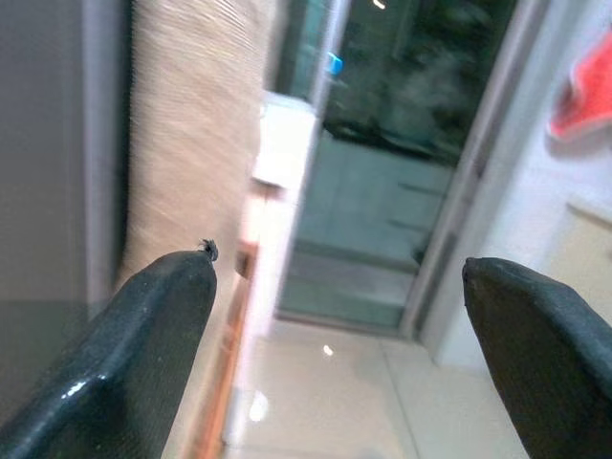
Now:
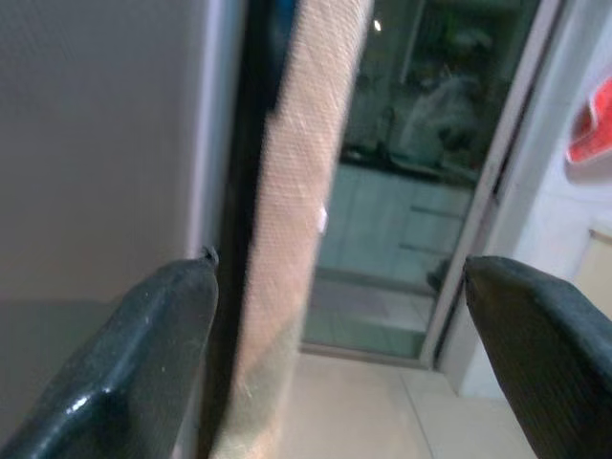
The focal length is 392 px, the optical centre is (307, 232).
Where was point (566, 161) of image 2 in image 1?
[548, 136]
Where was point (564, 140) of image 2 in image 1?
[547, 114]
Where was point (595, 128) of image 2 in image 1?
[577, 102]
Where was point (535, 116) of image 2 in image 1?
[522, 94]
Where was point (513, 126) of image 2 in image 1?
[500, 104]
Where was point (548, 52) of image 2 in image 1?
[536, 30]
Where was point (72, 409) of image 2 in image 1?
on the gripper
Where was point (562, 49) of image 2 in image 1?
[550, 27]
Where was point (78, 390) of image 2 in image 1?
on the gripper
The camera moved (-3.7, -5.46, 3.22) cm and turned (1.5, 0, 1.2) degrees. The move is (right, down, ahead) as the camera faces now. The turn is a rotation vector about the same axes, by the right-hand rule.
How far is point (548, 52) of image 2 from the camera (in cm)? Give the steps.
In image 1: (536, 30)
Lens distortion: small
Without the rotation = (536, 30) rotated by (-1.5, 0, -1.2) degrees = (529, 38)
Shift in x = 529 - 548 = -19 px
Pixels from centre = 529 - 307 = 222 px
Depth = (focal length * move right - pixels from centre * move ahead) / shift = (392 * (-3.7) - 222 * 3.22) / (-19) = (-1450.4 - 714.84) / (-19) = -2165.24 / (-19) = 114.0 cm
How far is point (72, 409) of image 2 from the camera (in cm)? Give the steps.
In image 1: it moves with the camera, so can't triangulate
Depth by eye: about 5.5 cm
